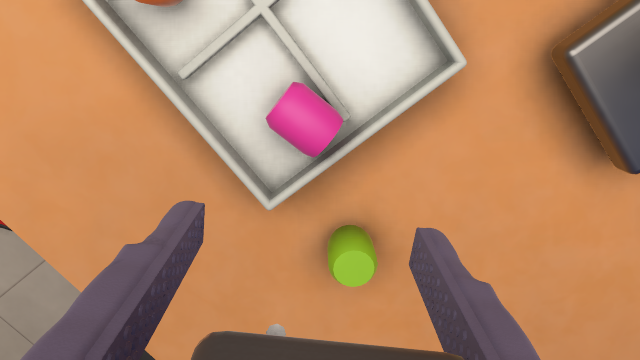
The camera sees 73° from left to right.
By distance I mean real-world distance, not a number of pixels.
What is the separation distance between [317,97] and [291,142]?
0.040 meters

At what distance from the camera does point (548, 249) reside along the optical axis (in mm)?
428

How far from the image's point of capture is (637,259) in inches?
17.03

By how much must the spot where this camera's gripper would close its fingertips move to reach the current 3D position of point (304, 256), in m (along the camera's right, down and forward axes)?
(-0.011, 0.055, 0.260)

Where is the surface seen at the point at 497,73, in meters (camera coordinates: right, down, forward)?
(0.154, -0.092, 0.373)

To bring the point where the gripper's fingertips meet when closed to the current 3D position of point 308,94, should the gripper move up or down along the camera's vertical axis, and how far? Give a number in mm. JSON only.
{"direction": "up", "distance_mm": 86}

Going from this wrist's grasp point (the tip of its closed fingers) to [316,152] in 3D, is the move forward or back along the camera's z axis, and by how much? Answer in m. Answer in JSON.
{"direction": "forward", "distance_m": 0.168}

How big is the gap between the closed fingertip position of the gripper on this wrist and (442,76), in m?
0.216

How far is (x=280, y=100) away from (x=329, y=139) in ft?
0.154

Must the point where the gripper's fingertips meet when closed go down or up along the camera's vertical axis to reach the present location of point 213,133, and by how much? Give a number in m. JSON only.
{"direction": "up", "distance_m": 0.059}

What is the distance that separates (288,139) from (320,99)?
0.130ft

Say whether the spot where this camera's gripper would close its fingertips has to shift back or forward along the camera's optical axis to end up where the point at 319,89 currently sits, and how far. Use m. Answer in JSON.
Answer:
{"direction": "forward", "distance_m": 0.179}

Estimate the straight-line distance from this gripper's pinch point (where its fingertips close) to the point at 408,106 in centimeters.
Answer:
20.2

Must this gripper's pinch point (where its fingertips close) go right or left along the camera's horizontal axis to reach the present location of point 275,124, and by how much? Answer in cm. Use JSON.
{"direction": "left", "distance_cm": 3.0}

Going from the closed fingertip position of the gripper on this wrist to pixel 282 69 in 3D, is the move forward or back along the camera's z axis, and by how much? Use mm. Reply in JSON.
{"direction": "forward", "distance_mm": 185}

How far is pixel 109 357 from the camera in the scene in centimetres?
8.7

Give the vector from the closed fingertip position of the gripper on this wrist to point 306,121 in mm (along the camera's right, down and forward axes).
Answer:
(-6, -65, 155)

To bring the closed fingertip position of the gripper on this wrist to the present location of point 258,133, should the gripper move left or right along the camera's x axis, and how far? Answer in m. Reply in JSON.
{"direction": "left", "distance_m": 0.049}

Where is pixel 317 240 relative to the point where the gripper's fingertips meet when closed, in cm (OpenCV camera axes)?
(0.2, 3.8, 25.4)

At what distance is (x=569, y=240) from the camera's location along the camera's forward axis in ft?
1.394
